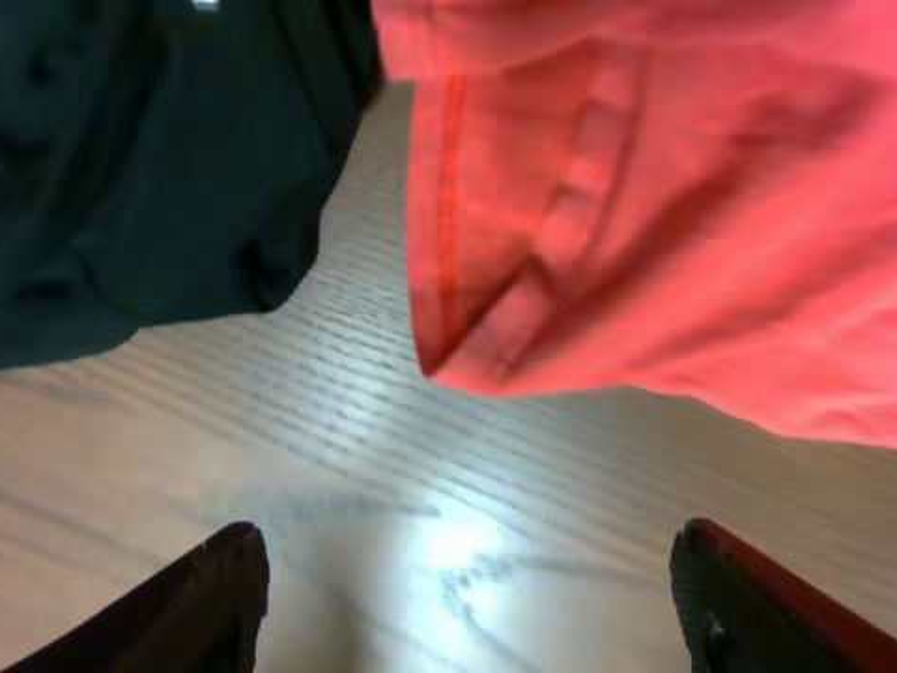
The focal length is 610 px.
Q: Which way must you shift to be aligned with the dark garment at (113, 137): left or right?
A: Left.
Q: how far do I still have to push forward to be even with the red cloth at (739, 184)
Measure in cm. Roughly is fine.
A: Roughly 14 centimeters.
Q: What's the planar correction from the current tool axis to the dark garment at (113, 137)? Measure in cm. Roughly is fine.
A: Left by 12 centimeters; up by 4 centimeters.
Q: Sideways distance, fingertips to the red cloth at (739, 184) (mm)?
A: Right by 91 millimeters.
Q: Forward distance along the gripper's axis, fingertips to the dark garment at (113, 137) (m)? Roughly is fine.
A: Roughly 0.13 meters.
